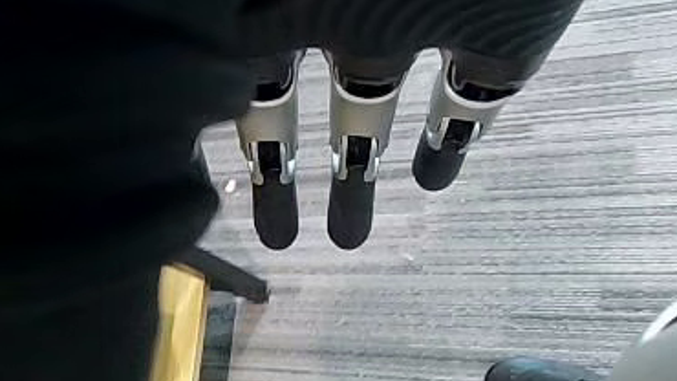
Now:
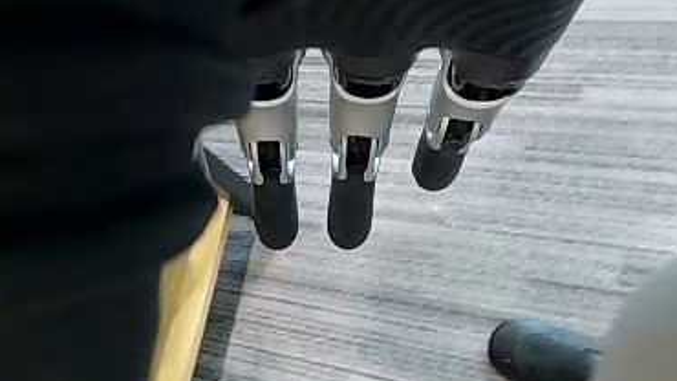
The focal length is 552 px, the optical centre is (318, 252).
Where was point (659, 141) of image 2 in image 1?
[614, 167]
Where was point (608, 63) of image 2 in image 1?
[553, 99]
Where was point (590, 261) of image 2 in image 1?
[569, 290]
